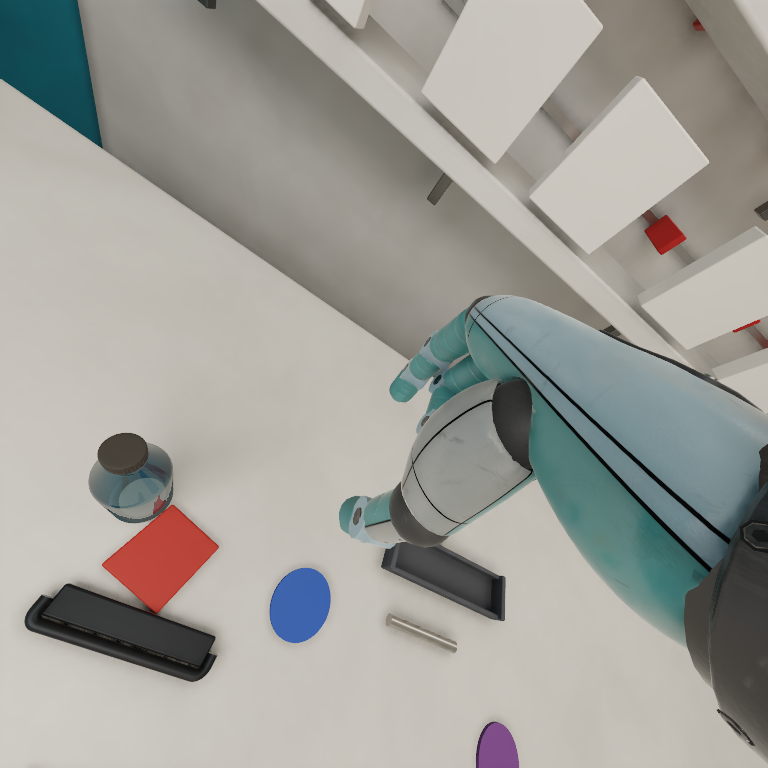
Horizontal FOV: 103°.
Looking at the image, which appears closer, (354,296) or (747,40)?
(747,40)

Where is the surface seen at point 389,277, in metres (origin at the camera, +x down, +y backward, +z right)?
(-0.545, -1.545, 0.028)

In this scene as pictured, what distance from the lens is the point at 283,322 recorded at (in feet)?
2.184

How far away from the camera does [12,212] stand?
0.489 meters

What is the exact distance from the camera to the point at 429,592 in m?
0.559

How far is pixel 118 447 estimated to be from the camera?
25.1cm

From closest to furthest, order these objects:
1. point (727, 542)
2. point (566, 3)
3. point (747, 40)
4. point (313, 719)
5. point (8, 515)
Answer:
point (727, 542)
point (8, 515)
point (313, 719)
point (566, 3)
point (747, 40)

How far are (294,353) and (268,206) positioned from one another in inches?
46.71

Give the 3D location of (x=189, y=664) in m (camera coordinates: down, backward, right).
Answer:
(0.339, -0.365, -0.235)

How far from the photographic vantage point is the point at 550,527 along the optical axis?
81.1 centimetres

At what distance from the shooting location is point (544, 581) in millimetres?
714

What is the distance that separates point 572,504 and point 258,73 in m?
1.626

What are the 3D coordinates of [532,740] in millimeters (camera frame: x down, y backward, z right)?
(629, -533, 262)

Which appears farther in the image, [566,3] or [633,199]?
[633,199]

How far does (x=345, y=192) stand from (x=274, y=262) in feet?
1.957

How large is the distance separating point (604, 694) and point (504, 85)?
4.090 feet

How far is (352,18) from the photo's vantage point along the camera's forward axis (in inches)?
21.21

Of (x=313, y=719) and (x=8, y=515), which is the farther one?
(x=313, y=719)

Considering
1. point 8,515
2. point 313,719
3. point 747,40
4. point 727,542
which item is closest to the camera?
point 727,542

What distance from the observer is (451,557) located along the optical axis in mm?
603

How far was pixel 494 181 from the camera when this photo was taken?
2.209ft

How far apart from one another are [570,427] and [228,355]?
0.605m

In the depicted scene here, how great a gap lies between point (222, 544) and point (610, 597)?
0.978 m
